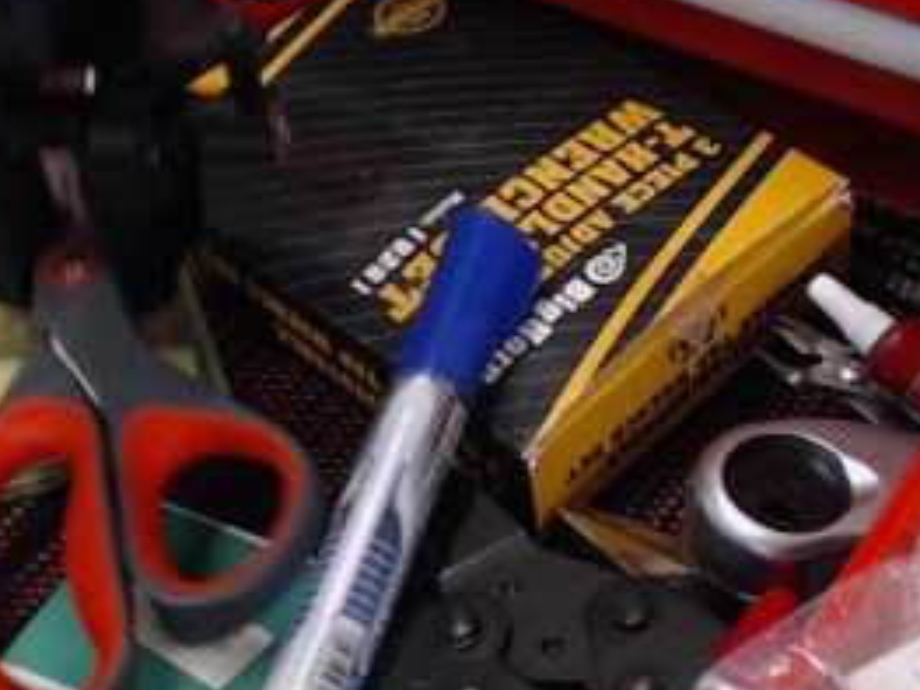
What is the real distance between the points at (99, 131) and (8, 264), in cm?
5.3
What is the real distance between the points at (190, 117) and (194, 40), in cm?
1.9
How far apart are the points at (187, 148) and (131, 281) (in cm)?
3.5
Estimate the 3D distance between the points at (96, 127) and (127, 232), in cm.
2.4
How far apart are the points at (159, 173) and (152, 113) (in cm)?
1.2
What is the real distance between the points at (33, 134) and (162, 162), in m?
0.03
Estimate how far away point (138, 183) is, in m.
0.41
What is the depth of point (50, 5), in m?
0.39
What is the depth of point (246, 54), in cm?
39.5
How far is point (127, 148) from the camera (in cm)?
40.5
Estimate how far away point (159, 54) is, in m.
0.40
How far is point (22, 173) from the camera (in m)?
0.45
